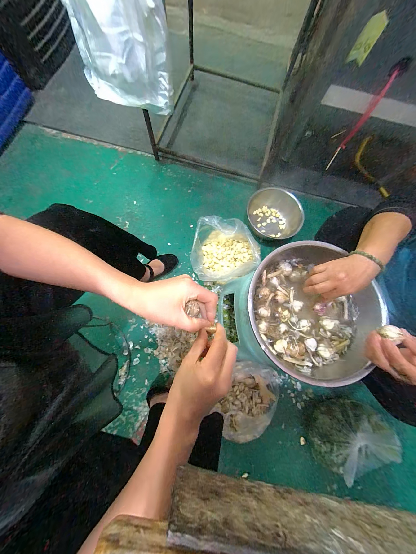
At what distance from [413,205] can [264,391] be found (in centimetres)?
108.4

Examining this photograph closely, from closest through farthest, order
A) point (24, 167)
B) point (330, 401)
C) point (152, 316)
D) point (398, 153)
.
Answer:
1. point (152, 316)
2. point (330, 401)
3. point (398, 153)
4. point (24, 167)

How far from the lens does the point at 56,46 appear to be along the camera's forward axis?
91.5 cm

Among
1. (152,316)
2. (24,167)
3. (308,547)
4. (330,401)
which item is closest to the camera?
(308,547)

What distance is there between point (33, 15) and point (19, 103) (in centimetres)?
36.2

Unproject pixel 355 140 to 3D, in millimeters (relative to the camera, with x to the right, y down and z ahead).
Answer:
(608, -565, 741)

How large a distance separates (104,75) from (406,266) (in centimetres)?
100.9

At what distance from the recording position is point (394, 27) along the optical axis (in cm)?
45.9

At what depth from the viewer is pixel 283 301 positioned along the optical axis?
430mm

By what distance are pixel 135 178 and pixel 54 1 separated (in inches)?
28.53

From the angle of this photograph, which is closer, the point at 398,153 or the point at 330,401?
the point at 330,401

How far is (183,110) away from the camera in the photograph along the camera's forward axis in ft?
3.547

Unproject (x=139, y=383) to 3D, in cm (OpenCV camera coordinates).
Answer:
(-25.2, 39.6, 66.6)

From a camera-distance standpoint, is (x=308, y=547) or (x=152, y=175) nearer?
(x=308, y=547)

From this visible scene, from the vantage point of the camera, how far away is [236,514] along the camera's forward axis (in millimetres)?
90

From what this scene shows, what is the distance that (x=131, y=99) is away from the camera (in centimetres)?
62.6

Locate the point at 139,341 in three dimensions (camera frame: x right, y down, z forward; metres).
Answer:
(-0.267, 0.251, 0.703)

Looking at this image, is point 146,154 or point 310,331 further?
point 146,154

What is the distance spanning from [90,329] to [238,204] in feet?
2.800

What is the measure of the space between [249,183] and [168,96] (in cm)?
48.5

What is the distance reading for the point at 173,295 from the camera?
22.8 cm

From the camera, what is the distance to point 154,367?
68.7 centimetres

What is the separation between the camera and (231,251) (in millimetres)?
789
